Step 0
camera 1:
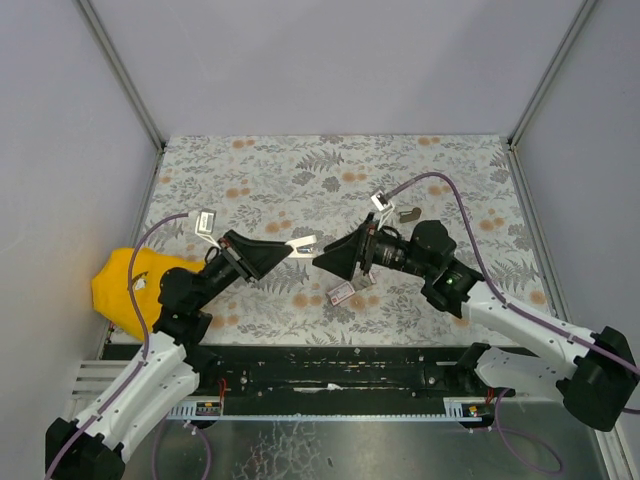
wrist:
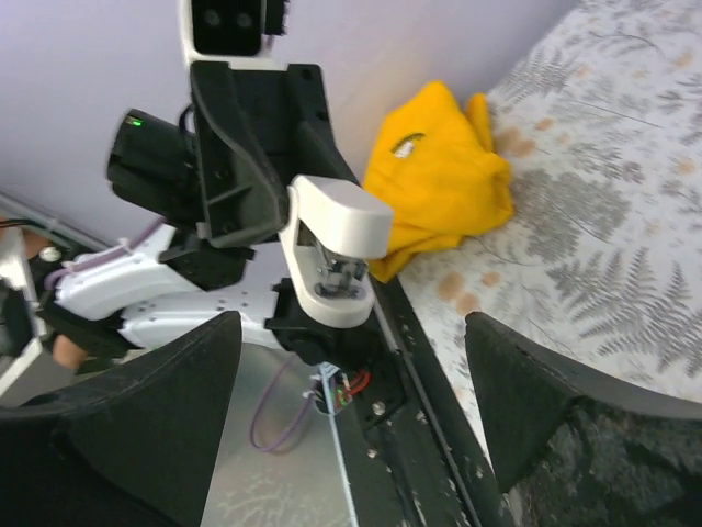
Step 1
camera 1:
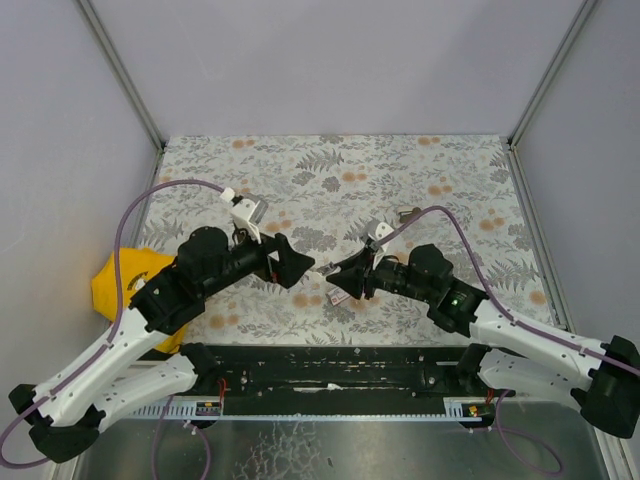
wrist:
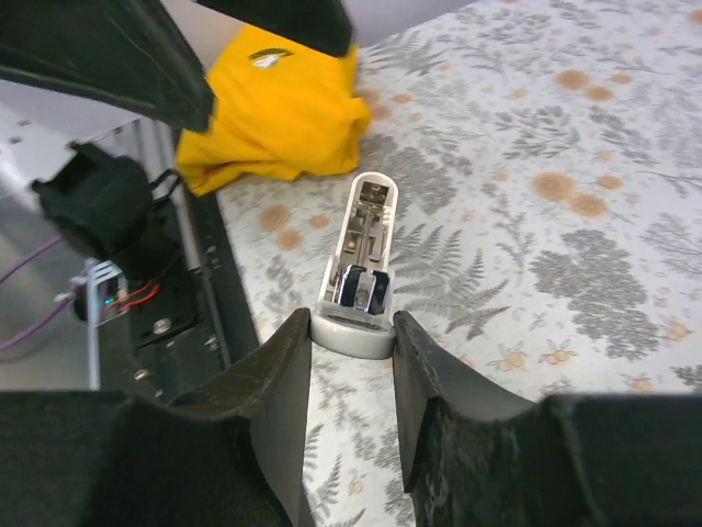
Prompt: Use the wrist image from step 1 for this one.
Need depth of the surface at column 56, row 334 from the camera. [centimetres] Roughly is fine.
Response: about 46 centimeters

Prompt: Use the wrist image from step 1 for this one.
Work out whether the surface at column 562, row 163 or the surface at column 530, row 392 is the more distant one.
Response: the surface at column 562, row 163

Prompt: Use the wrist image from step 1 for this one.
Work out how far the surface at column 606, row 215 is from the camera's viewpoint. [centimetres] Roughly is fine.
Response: about 41 centimeters

